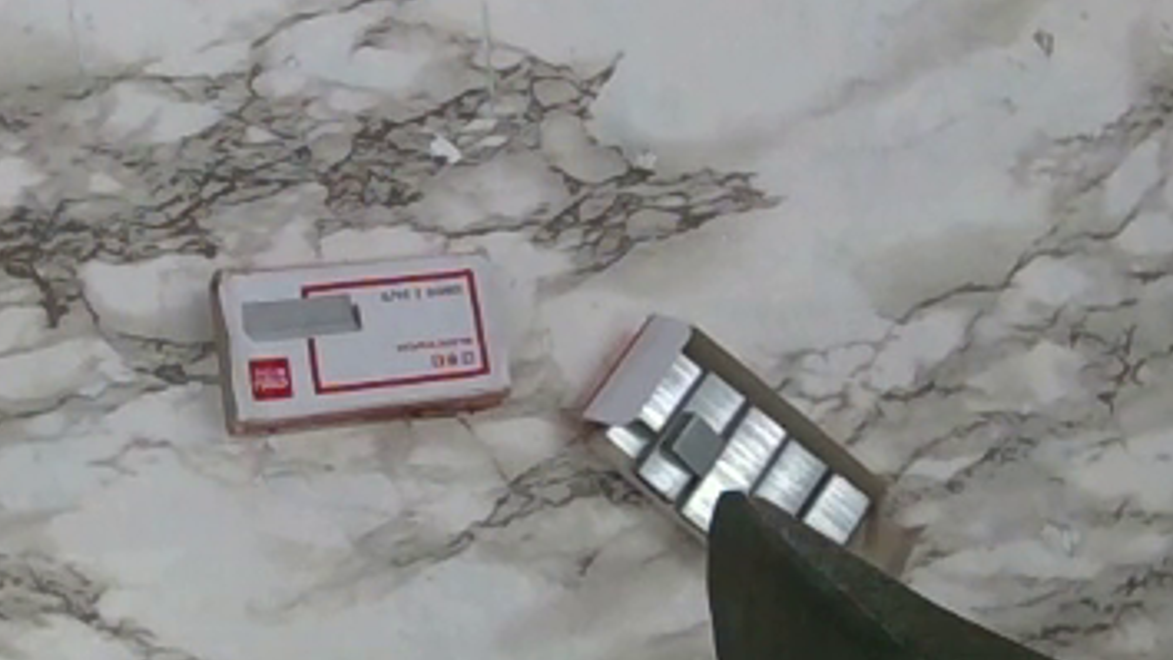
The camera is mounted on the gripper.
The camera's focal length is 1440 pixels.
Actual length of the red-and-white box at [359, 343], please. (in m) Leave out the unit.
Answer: 0.068
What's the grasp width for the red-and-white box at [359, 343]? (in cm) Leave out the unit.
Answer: 3.8
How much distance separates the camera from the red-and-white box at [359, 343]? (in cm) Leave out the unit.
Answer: 34.5
